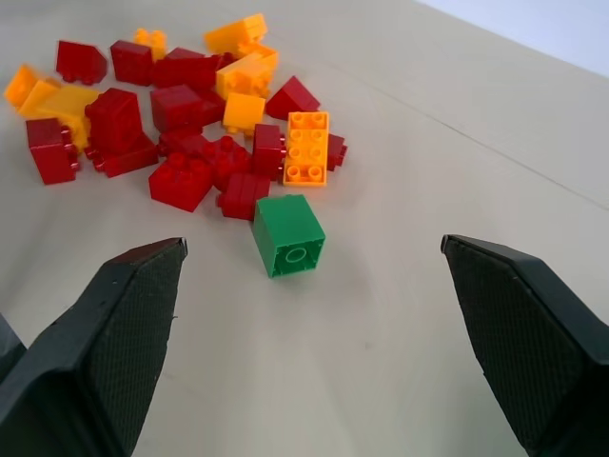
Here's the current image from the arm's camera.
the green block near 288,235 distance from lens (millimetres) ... 222
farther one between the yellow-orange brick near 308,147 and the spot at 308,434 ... yellow-orange brick near 308,147
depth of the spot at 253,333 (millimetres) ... 207
